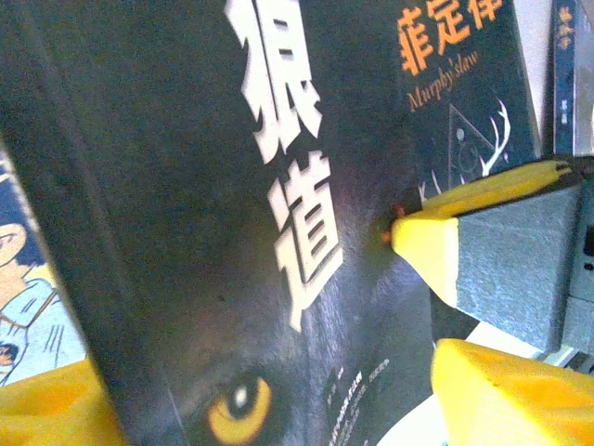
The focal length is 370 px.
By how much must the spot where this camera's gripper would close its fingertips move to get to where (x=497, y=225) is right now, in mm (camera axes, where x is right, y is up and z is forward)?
(64, 34, 25)

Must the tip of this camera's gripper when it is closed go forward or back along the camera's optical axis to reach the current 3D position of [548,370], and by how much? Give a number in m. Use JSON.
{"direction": "back", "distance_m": 0.022}

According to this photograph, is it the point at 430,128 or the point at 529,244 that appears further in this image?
the point at 430,128

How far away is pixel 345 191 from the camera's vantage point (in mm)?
142

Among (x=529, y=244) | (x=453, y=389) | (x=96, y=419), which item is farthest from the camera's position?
(x=529, y=244)

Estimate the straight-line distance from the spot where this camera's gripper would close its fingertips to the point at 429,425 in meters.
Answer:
0.169

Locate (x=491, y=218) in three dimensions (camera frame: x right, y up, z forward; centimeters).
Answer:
(6.4, 0.1, 11.9)

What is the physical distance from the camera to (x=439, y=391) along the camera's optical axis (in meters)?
0.090

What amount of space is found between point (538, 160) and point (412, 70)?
6.8 centimetres

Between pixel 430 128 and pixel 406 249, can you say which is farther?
pixel 430 128

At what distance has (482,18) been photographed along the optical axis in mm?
192

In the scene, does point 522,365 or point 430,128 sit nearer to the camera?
point 522,365

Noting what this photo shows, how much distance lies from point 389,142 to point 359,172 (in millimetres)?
26

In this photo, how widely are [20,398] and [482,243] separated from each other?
128mm

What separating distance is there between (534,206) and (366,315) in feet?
0.254

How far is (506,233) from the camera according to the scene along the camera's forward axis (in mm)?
118

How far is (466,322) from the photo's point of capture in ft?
0.702

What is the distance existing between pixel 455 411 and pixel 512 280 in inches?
2.30

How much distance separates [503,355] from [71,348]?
0.377 feet

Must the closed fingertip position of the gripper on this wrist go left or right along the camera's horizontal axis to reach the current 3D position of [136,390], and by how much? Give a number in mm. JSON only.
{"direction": "left", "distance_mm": 34}

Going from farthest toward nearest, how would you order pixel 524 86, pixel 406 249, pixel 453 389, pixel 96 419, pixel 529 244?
1. pixel 524 86
2. pixel 406 249
3. pixel 529 244
4. pixel 453 389
5. pixel 96 419

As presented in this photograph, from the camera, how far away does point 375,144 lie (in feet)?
0.506

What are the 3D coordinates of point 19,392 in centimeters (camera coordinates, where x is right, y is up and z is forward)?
(-5.1, -3.1, 6.6)

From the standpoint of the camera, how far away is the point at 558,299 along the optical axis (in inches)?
4.58

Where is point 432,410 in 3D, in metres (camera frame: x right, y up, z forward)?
(0.081, -0.114, 0.219)

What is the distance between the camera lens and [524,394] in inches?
2.65

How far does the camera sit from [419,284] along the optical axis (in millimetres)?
181
